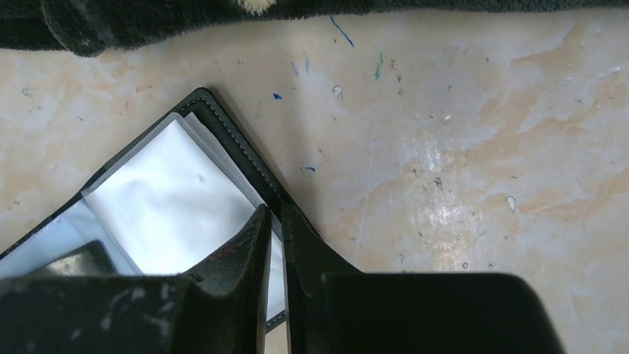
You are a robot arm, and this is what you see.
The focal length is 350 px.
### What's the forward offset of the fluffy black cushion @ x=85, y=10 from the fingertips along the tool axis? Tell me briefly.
The fluffy black cushion @ x=85, y=10: 0.015 metres.

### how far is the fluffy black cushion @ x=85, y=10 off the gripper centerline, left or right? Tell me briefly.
Probably 0.053 metres left.

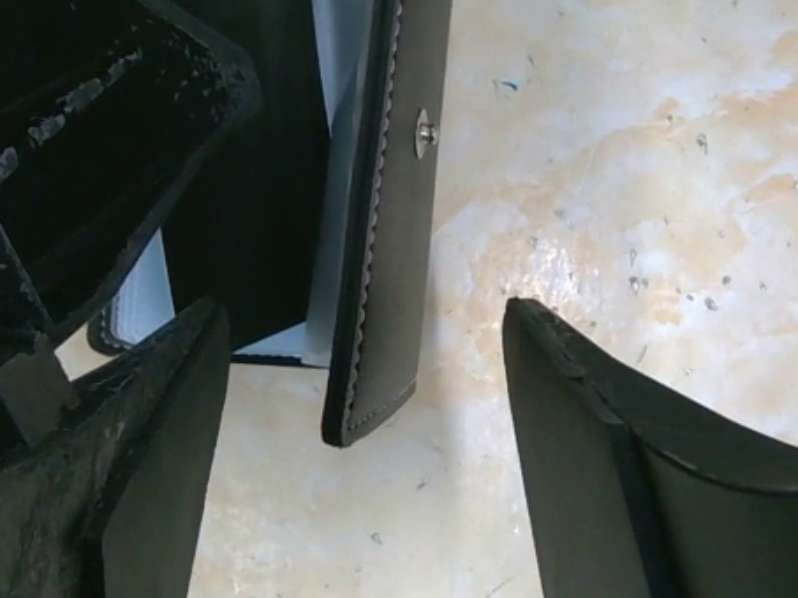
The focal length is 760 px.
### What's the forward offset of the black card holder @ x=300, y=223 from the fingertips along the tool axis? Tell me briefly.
The black card holder @ x=300, y=223: 0.034 metres.

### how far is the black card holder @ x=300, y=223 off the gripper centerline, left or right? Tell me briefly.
Probably 0.018 metres left.

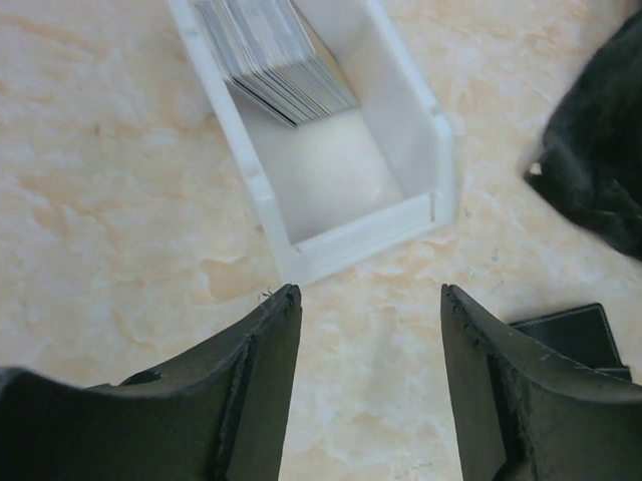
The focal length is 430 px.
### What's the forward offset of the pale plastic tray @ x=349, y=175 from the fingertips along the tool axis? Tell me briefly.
The pale plastic tray @ x=349, y=175: 0.157 metres.

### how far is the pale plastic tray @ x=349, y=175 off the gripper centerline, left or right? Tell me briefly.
Probably 0.015 metres left.

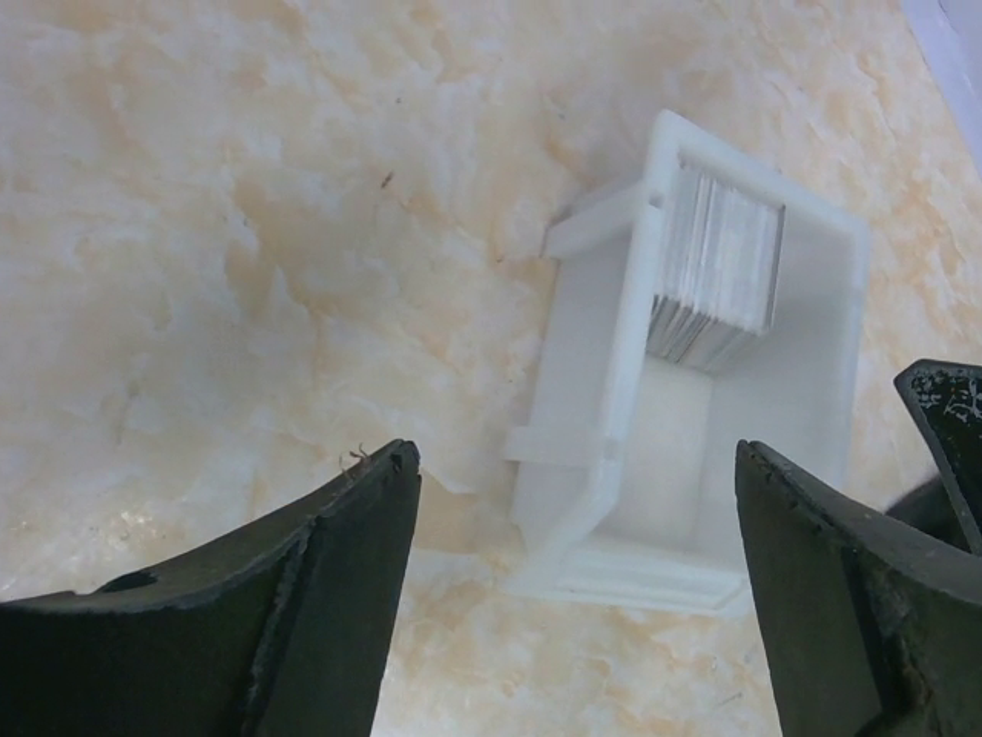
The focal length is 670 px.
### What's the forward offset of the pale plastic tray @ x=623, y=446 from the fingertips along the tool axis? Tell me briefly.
The pale plastic tray @ x=623, y=446: 0.039 metres.

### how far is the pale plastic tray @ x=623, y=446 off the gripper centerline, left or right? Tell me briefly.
Probably 0.016 metres right.

